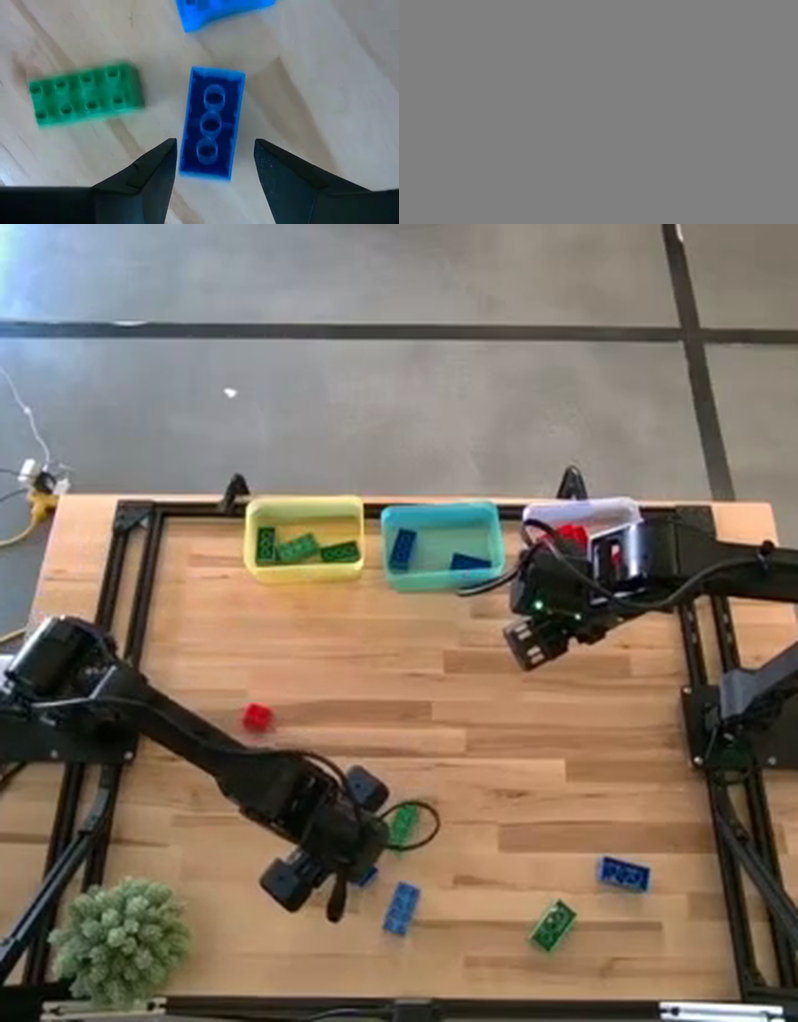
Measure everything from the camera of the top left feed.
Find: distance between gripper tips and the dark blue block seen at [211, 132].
0.011 metres
